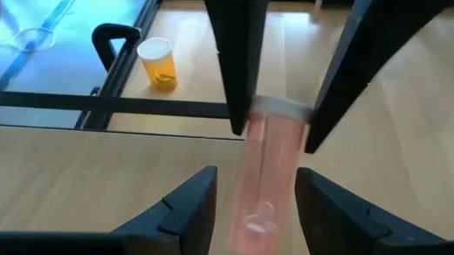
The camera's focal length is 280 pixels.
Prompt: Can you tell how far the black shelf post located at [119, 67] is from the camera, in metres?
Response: 0.420 metres, roughly.

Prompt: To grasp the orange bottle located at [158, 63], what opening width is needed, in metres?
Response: I'd say 0.040 metres.

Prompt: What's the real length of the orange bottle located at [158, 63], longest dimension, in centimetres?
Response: About 7.1 centimetres.

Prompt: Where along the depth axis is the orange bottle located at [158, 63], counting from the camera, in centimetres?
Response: The depth is 36.8 centimetres.

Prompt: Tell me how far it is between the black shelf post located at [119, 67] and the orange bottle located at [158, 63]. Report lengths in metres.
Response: Straight line: 0.090 metres.

